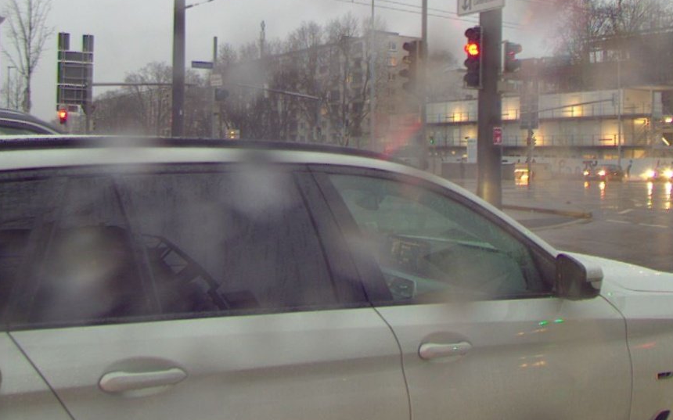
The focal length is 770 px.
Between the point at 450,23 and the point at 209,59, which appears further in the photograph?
the point at 209,59

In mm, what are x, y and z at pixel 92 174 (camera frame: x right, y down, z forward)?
(-674, -92, 2086)

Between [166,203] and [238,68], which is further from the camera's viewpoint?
[238,68]

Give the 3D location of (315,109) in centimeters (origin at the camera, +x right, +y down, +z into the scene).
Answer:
(-145, -663, 5292)

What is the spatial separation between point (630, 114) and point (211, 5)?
64058mm

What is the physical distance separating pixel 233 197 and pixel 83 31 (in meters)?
41.6

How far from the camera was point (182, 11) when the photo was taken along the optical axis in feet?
72.9

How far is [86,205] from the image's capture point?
2.13 meters

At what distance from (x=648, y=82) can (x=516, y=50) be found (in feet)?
231

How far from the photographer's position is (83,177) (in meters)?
2.07

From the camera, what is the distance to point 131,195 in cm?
219

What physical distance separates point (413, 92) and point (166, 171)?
47.0ft

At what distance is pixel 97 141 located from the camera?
7.30 ft

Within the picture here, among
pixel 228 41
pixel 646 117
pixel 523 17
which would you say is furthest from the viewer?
pixel 646 117

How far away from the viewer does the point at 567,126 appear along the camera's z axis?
266ft

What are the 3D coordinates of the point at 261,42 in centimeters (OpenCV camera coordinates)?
(-224, -485, 2281)

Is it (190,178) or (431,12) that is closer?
(190,178)

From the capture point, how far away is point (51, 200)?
204 centimetres

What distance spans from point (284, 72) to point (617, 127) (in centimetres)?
6090

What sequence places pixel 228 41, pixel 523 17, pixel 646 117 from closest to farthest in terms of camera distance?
pixel 523 17
pixel 228 41
pixel 646 117

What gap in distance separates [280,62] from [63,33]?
2240 cm

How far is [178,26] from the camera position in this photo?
2224 cm

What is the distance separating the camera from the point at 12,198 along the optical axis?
78.3 inches
